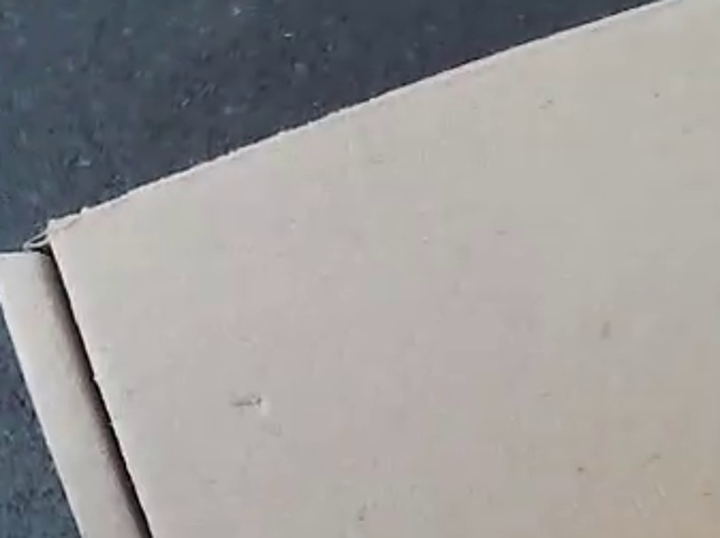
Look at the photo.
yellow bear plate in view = No
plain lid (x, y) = column 503, row 413
